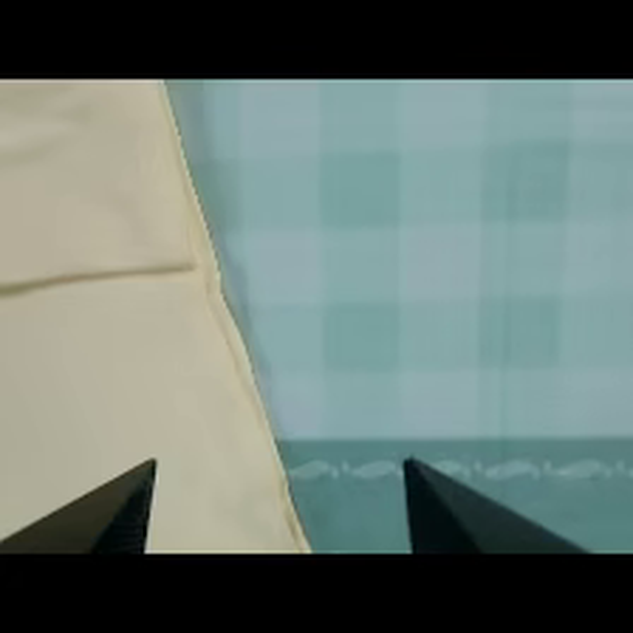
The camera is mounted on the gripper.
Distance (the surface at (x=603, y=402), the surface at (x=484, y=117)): 6.6 inches
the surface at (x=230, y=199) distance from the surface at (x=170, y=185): 1.3 inches
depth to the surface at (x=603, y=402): 14.1 inches
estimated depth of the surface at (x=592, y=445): 14.3 inches
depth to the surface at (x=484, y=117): 13.0 inches
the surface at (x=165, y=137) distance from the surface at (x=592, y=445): 11.4 inches
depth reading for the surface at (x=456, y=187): 13.4 inches
